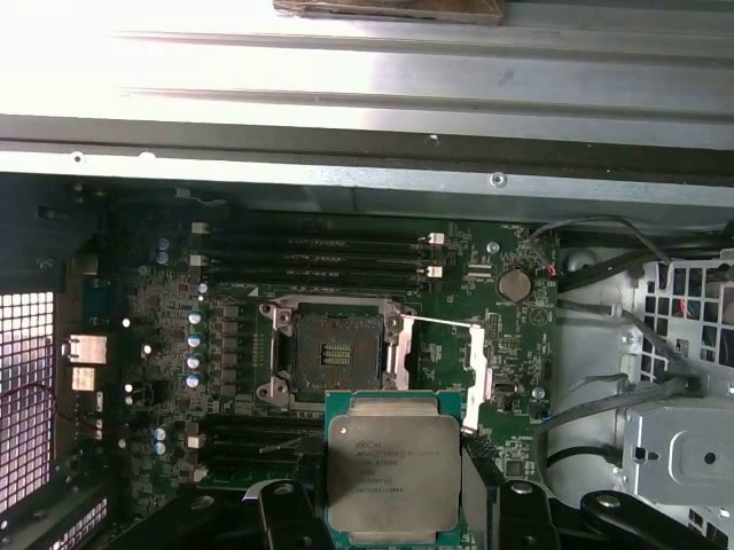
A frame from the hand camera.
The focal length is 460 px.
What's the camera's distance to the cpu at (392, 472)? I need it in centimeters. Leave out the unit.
14.2

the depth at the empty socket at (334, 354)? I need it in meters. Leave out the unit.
0.298

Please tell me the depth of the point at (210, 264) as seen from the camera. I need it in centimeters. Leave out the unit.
29.3

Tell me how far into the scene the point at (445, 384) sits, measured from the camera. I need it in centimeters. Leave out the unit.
30.2

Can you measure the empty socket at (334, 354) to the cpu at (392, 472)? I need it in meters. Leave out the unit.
0.159

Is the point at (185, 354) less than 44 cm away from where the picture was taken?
yep

